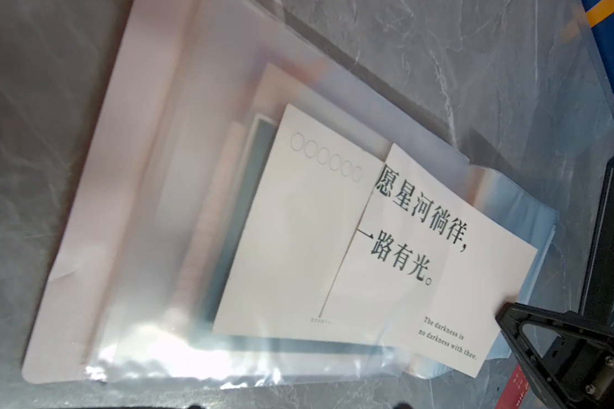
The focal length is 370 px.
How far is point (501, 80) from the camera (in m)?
0.273
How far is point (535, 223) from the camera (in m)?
0.337
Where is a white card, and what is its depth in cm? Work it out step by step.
Location: (319, 175)
Opposite edges: (274, 337), (338, 135)
Apparent span = sqrt((338 - 274)^2 + (337 - 135)^2) = 212 px
Physical span: about 9.1 cm
Distance = focal length * physical span / apparent span = 370 * 9.1 / 212 = 15.9 cm
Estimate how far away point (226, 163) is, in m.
0.150
